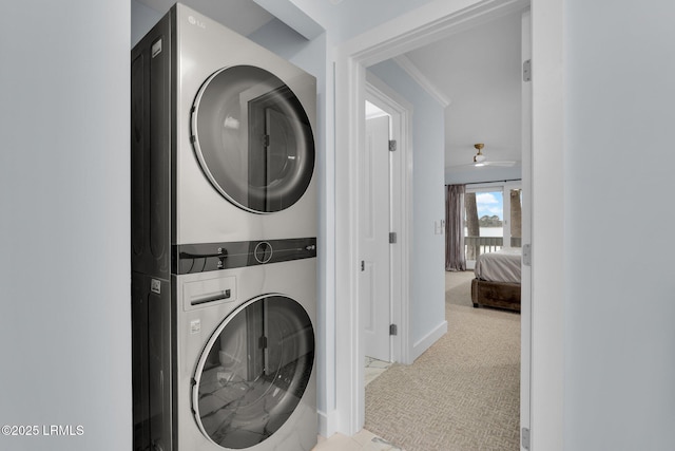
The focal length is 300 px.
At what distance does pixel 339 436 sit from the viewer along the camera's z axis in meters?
1.65

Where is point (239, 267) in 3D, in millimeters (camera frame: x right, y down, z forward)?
(-391, 169, 1203)

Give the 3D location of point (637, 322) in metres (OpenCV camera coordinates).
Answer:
(0.98, 0.32, 0.98)

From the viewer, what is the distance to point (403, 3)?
1472mm

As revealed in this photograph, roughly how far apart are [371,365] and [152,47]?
2572mm

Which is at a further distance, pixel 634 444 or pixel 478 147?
pixel 478 147

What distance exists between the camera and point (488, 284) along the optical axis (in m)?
4.11

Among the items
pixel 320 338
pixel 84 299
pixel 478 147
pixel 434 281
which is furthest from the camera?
pixel 478 147

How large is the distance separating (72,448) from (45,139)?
30.6 inches

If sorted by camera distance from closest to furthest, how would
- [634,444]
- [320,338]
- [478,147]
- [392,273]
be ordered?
[634,444] < [320,338] < [392,273] < [478,147]

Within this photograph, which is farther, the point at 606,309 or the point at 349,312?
the point at 349,312

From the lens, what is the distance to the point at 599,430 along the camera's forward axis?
1036mm

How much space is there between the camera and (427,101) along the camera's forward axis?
3049 mm

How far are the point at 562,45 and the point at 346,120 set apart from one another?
37.6 inches

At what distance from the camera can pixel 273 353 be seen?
1334mm

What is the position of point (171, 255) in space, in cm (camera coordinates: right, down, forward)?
(-58, 10, 104)

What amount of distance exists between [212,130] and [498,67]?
268 cm

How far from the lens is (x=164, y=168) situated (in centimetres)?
109

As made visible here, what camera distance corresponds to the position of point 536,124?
1.11 m

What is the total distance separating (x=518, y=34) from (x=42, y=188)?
2799 mm

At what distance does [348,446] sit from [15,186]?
1723 millimetres

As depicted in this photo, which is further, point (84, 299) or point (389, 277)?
point (389, 277)

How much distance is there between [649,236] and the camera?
0.96 m
